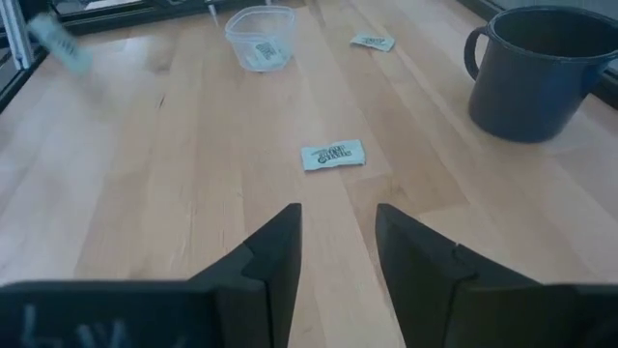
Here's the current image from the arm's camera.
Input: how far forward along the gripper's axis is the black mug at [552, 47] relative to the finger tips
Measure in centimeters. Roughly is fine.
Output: 23
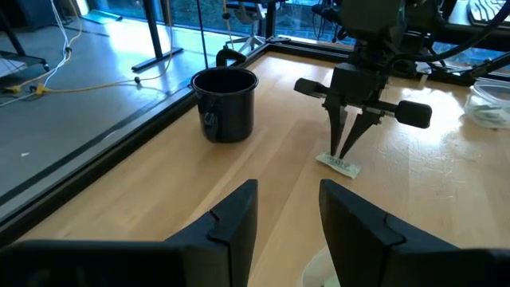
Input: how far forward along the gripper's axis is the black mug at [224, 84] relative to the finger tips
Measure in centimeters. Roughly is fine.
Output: 35
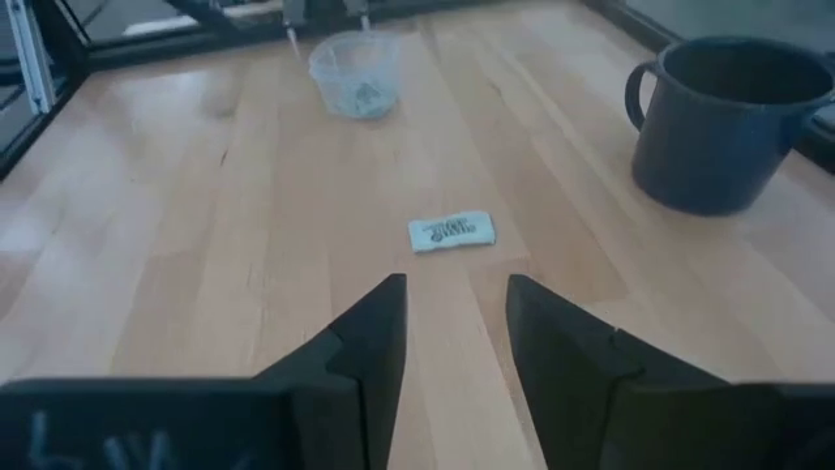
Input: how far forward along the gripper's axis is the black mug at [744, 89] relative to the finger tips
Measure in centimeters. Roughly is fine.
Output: 23
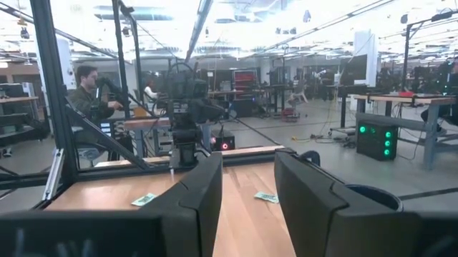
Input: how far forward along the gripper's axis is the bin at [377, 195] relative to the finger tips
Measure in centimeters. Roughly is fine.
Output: 23
